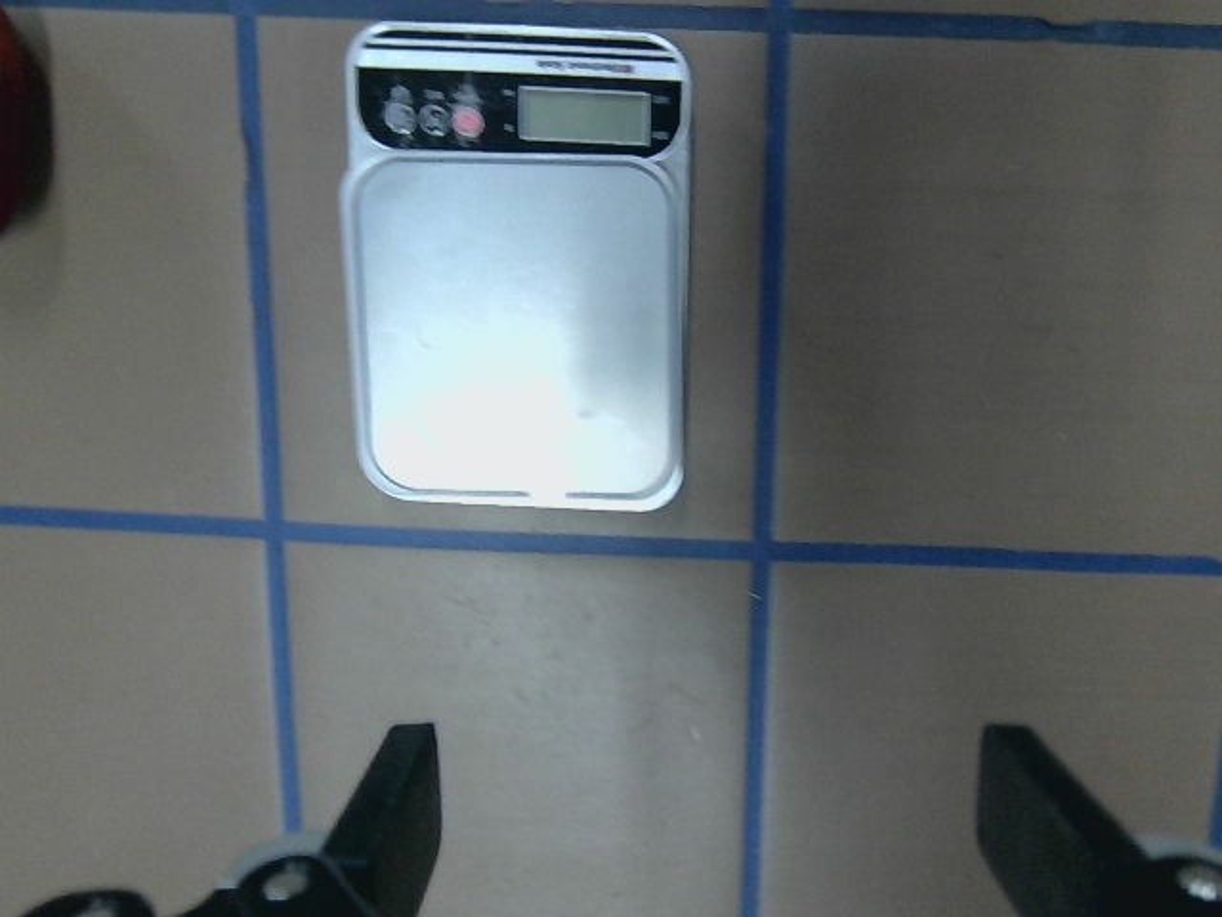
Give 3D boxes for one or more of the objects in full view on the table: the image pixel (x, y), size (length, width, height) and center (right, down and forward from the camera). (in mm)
1. silver digital scale: [516, 199], [209, 147, 24], [-41, -82, 400] mm

